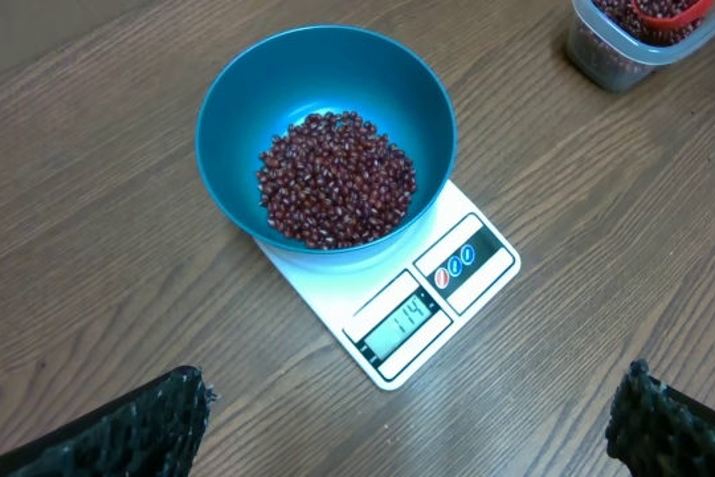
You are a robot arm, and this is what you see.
For the tool tip to get to the blue bowl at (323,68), move it seventy-two millimetres left, forty-six millimetres up and two hundred eighty millimetres forward.
The side of the gripper that the white scale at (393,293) is on is the left.
Along where the gripper points, the separation between its tips and the white scale is two hundred seven millimetres.
